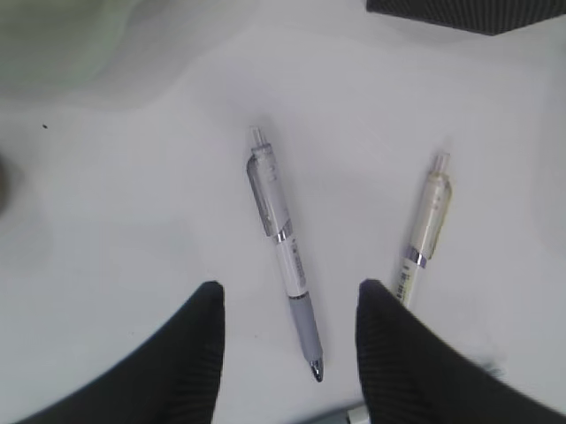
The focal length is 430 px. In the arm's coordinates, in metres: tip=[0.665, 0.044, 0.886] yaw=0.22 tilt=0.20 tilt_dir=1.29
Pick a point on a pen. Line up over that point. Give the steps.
Pen: pixel (262, 172)
Spot straight below the gripper: (268, 218)
Error right in the picture ≈ -0.004 m
Error up in the picture ≈ 0.024 m
Picture right, in the arm's axes = (cos(yaw), sin(yaw)) = (cos(0.22), sin(0.22)) = (0.976, 0.218)
Picture up, in the arm's axes = (-sin(yaw), cos(yaw)) = (-0.218, 0.976)
Move = error right · picture right + error up · picture up = -0.004 · (0.976, 0.218) + 0.024 · (-0.218, 0.976) = (-0.009, 0.023) m
Goal = tip + move = (0.665, 0.044) + (-0.009, 0.023) = (0.656, 0.067) m
Length of the move = √((-0.009)² + 0.023²) = 0.025 m
Lined up before moving (within 0.02 m)? 0.025 ≥ 0.02, so no
